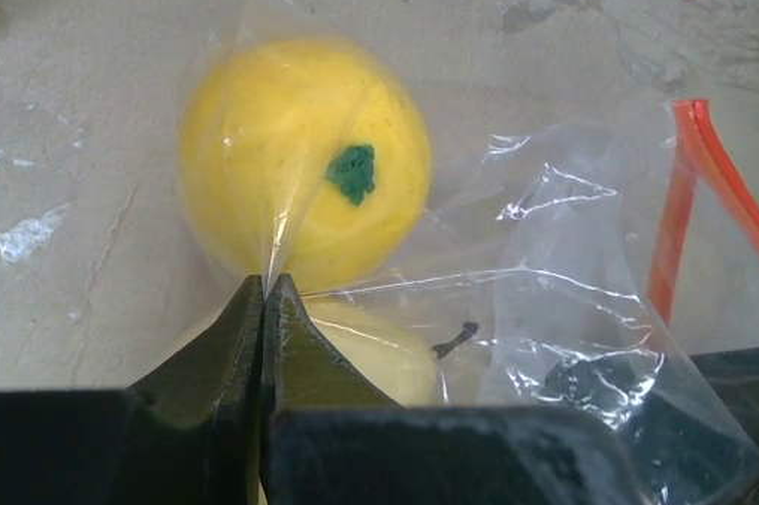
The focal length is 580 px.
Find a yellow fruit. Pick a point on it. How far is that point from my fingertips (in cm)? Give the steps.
Where the fingertips would meet: pixel (268, 286), depth ≈ 14.8 cm
Yellow fruit: pixel (308, 157), depth ≈ 15.2 cm
Forward = object depth - fingertip depth = 15.2 - 14.8 = 0.4 cm
Right of the fingertips ≈ 1.0 cm
Down from the fingertips ≈ -3.3 cm
Total distance = √(forward² + right² + down²) = √(0.4² + 1.0² + (-3.3)²) = 3.5 cm
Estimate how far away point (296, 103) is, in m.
0.16
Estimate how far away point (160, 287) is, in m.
0.23
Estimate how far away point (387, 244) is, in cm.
16.7
